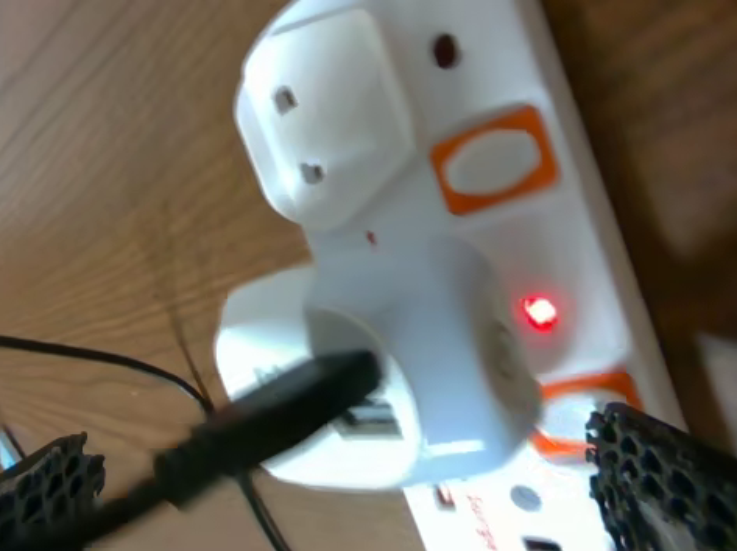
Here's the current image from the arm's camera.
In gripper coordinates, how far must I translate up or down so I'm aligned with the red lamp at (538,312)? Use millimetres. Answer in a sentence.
In gripper coordinates, the vertical correction needed to align with the red lamp at (538,312) is 23 millimetres up.
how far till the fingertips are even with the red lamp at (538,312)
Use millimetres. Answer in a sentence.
Moving straight along its axis, the tool tip reaches the level of the red lamp at (538,312) after 17 millimetres.
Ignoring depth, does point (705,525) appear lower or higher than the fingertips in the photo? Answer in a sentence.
In the photo, point (705,525) appears lower than the fingertips.
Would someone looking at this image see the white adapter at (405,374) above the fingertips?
Yes.
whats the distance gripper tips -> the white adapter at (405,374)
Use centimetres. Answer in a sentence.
The straight-line distance between the gripper tips and the white adapter at (405,374) is 2.7 centimetres.
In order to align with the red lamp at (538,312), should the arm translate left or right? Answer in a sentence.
Relative to the end effector, the red lamp at (538,312) falls on the right.
